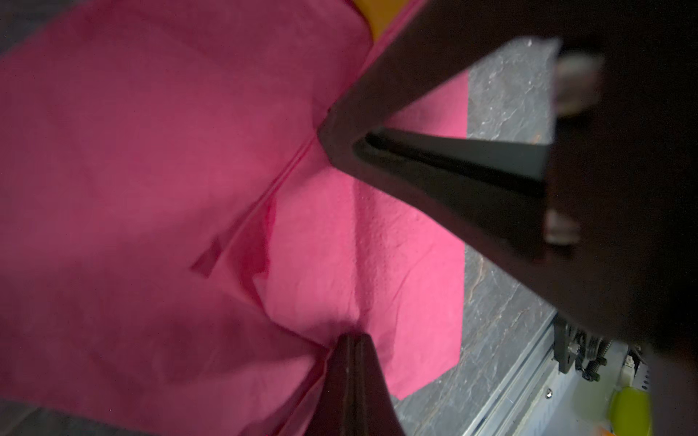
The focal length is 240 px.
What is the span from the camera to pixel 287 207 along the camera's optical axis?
3.01 inches

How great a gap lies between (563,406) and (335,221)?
0.394 meters

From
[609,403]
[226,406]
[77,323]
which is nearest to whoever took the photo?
[77,323]

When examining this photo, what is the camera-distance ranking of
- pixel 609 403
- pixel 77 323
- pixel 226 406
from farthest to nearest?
pixel 609 403
pixel 226 406
pixel 77 323

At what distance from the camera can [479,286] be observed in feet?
0.499

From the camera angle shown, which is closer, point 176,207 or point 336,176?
point 176,207

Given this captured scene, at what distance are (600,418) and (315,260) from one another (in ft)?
2.181

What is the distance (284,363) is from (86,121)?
0.262 ft

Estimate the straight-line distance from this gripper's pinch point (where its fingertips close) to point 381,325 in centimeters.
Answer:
1.5

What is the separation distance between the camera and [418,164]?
2.59 inches

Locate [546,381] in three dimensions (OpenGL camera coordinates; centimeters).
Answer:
(19.3, -16.0, -24.3)

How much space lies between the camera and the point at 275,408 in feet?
0.272

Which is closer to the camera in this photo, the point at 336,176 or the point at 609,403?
the point at 336,176

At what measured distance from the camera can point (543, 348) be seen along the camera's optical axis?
0.765 feet

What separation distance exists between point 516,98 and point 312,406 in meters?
0.184

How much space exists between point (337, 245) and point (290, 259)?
0.058 feet

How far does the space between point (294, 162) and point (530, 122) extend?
166 mm

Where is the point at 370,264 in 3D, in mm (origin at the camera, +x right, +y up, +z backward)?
(7, -19, -94)

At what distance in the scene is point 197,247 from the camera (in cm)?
6.5

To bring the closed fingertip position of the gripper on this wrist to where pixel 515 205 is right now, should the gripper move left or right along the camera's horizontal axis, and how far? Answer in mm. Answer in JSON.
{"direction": "right", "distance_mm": 37}

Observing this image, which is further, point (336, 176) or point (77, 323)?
point (336, 176)

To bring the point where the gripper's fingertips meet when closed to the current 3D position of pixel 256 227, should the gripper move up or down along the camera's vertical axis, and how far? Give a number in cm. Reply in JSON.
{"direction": "up", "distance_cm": 4.6}

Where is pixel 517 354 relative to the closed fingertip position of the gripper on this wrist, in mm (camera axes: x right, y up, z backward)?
(134, -59, -105)

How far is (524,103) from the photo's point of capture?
0.508ft

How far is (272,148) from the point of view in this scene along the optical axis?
7.2 centimetres

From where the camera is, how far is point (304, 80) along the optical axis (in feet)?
0.248

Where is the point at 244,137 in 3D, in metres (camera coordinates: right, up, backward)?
(-0.030, 0.019, -0.068)
